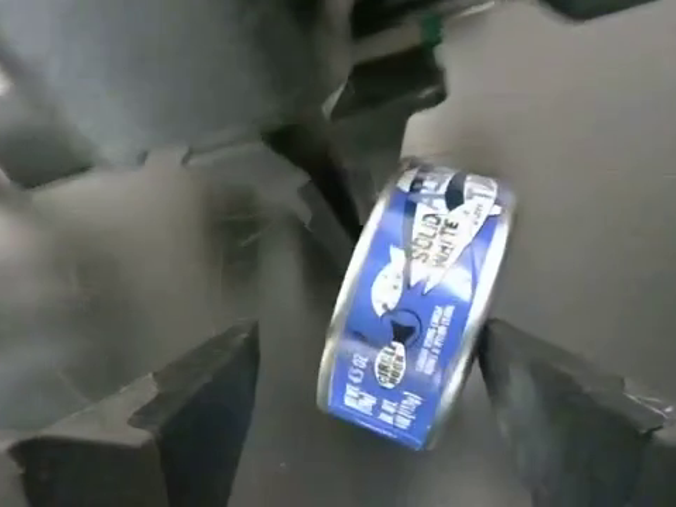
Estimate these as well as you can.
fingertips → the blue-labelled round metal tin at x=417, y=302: 15 mm.
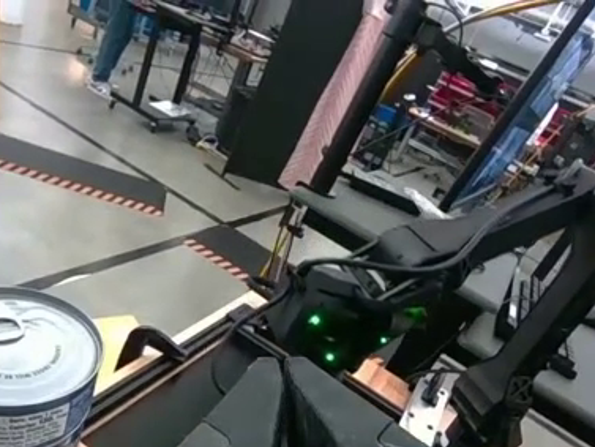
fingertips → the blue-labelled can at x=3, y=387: 157 mm.
